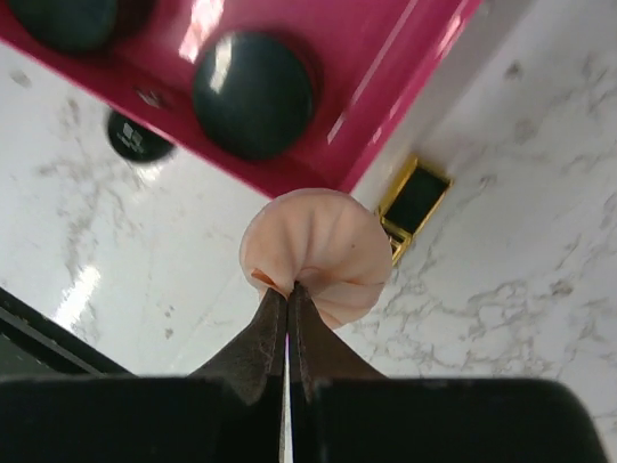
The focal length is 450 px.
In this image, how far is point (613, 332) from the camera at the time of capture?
27.0cm

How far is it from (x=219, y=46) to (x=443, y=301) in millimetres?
197

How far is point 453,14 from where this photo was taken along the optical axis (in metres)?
0.135

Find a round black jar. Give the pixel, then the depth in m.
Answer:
(253, 94), 0.156 m

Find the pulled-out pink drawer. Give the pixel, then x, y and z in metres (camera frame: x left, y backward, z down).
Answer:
[388, 27], at (-0.030, -0.168, -0.077)

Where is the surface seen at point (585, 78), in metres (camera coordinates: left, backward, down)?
(-0.139, -0.227, -0.077)

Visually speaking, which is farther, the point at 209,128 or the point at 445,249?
the point at 445,249

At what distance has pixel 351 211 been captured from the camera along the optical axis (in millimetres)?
140

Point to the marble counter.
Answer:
(548, 243)

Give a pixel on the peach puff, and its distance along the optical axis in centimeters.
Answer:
[317, 258], 14.0 centimeters

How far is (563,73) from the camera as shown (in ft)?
0.745

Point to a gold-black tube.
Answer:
(417, 202)

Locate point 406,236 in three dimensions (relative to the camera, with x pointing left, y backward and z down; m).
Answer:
(-0.052, -0.239, 0.003)

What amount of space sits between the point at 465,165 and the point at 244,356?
0.196 metres

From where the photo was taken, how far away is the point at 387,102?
6.41 inches

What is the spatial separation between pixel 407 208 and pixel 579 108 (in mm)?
101

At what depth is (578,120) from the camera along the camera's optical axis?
23.3 cm

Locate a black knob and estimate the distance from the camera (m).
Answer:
[139,136], 0.176 m

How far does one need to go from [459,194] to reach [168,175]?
16.9 centimetres

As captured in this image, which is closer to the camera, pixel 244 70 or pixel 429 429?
pixel 429 429

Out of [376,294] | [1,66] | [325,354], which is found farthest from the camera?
[1,66]

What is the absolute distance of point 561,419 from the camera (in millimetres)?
33

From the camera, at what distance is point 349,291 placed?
0.147 metres
